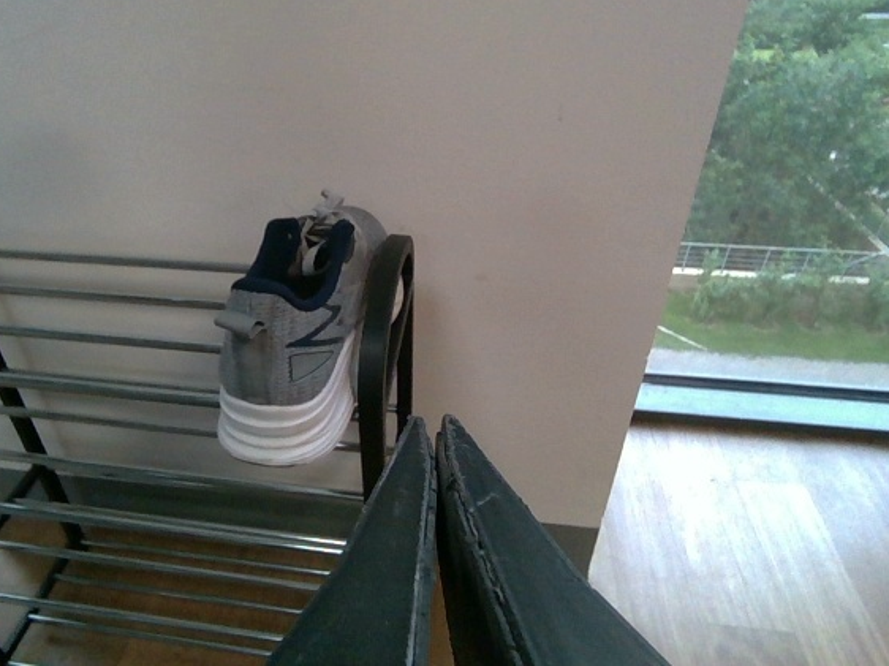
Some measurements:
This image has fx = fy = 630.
Taking its longest dimension, the matching grey knit sneaker at (290, 318) measures about 0.175 metres.
The distance between the lens and the matching grey knit sneaker at (290, 318) is 0.352 metres.
